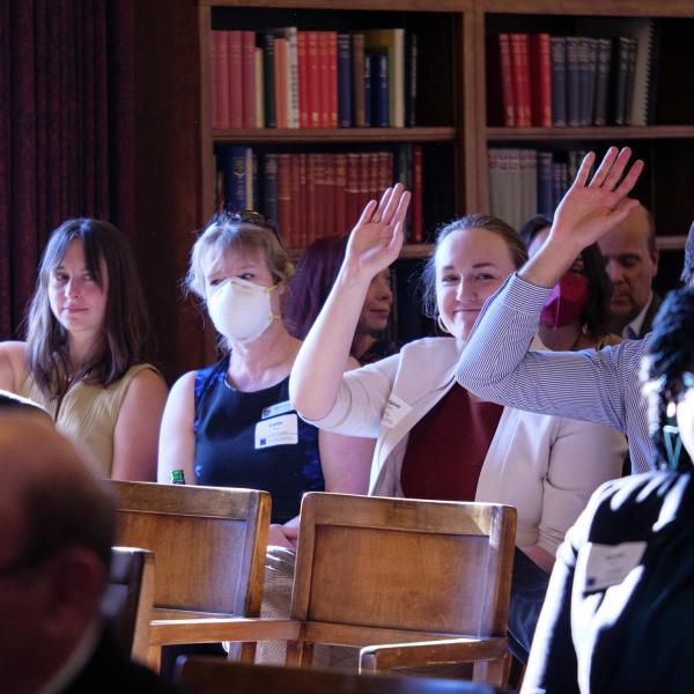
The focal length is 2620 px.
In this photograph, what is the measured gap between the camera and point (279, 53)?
28.2 feet

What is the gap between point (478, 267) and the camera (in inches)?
235

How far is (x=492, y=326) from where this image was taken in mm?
4863

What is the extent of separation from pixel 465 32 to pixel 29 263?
165 cm

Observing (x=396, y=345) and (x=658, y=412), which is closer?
(x=658, y=412)

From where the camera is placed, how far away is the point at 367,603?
16.9 ft

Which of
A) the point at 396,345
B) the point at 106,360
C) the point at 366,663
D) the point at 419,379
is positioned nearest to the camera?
the point at 366,663

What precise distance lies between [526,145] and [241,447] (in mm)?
3136

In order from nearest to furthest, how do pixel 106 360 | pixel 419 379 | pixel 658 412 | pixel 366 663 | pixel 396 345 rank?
1. pixel 658 412
2. pixel 366 663
3. pixel 419 379
4. pixel 106 360
5. pixel 396 345

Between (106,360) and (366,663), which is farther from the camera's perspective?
(106,360)

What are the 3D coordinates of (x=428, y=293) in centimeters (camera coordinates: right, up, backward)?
(20, 13, -653)

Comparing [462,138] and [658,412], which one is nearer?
[658,412]

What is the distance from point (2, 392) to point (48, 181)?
5287mm

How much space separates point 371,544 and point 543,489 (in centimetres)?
61

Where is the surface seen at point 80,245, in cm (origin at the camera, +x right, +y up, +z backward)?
(-77, 29, -759)

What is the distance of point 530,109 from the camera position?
905 centimetres

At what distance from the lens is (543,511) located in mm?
5652

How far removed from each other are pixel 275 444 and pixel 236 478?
5.1 inches

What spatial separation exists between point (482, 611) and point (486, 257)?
1277 mm

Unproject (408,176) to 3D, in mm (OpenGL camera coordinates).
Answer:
(214, 589, -9047)

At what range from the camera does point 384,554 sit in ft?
16.9

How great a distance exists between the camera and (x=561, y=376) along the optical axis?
477 cm

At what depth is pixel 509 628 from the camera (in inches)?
203
